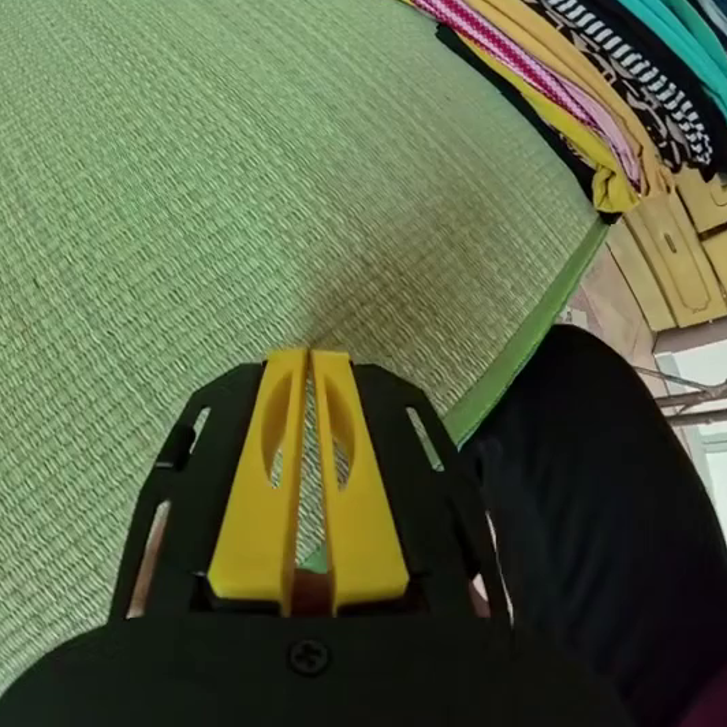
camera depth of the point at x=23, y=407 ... 13.3cm
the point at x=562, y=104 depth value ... 34.5cm
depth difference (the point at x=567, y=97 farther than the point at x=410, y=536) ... 27.0cm
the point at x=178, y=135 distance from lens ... 19.7cm
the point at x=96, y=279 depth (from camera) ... 16.1cm
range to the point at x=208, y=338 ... 18.0cm
